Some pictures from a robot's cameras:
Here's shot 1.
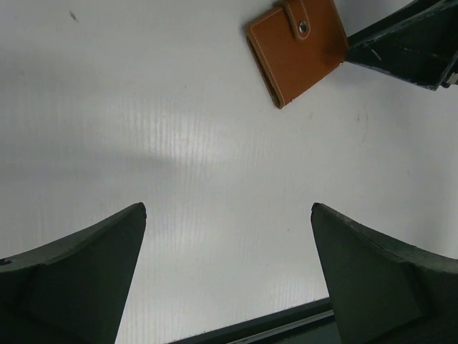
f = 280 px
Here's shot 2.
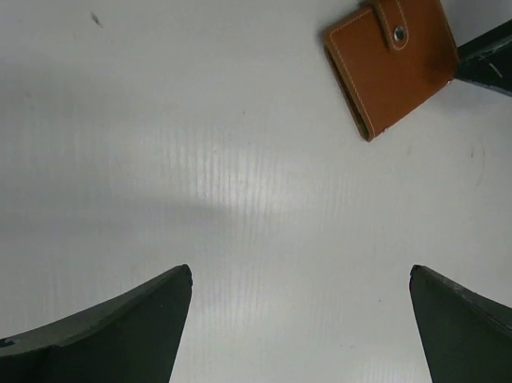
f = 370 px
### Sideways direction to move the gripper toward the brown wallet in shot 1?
right

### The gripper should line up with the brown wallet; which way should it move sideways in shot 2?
right

